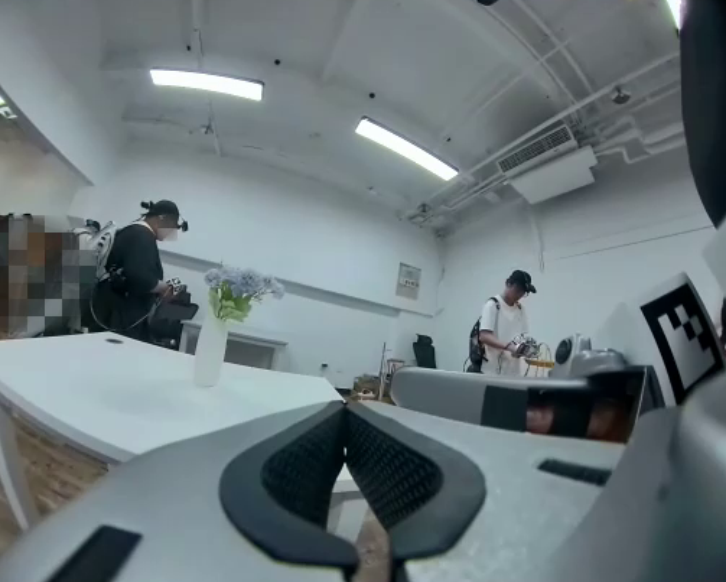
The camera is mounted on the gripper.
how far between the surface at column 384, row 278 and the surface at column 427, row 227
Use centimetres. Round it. 136
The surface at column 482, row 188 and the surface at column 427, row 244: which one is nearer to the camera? surface at column 482, row 188
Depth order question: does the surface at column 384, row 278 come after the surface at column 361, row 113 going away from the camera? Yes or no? Yes
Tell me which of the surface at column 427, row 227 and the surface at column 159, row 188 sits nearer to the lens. surface at column 159, row 188
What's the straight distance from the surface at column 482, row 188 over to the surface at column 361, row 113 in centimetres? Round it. 185
